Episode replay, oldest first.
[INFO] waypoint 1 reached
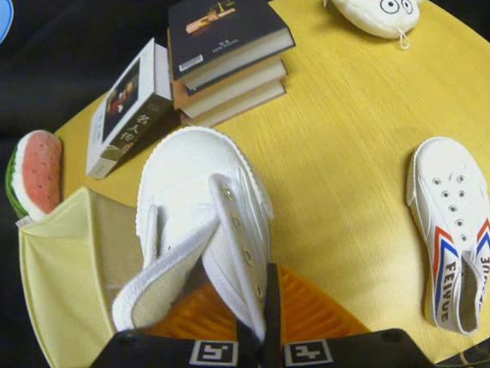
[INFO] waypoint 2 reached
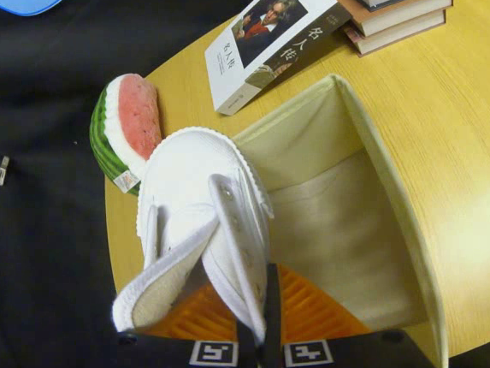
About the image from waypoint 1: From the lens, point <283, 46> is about 13.1 inches away.
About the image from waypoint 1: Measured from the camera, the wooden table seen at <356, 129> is 13.9 inches away.
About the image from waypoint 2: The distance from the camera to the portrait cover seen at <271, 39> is 13.9 inches.
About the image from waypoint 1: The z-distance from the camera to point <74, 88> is 27.0 inches.
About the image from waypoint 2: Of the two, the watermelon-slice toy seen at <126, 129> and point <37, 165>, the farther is point <37, 165>.
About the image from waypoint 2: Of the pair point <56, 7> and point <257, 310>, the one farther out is point <56, 7>.
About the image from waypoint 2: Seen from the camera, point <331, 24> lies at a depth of 11.7 inches.
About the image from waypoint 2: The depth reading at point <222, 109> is 17.7 inches.
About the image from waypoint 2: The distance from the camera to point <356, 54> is 14.5 inches.
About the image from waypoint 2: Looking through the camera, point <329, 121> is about 9.2 inches away.
